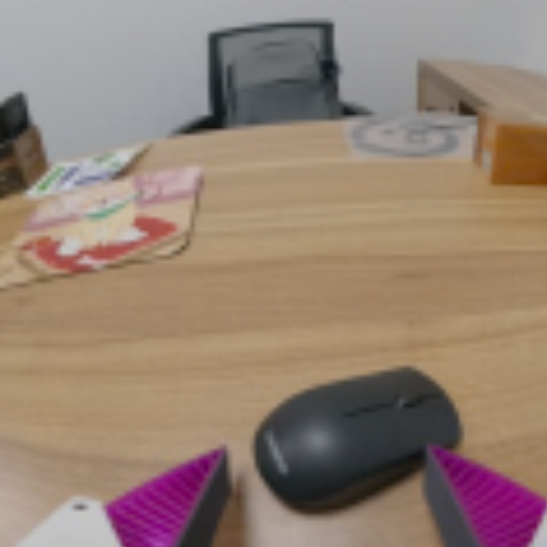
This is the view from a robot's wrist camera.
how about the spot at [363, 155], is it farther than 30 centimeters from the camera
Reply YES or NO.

YES

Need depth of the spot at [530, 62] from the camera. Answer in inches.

About 46.4 inches

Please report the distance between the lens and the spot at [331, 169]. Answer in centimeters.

About 47.3 centimeters

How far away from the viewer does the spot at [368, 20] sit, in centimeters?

About 141.8 centimeters

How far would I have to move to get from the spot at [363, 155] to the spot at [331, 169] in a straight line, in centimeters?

About 6.2 centimeters

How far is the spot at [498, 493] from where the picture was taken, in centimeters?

About 10.2 centimeters

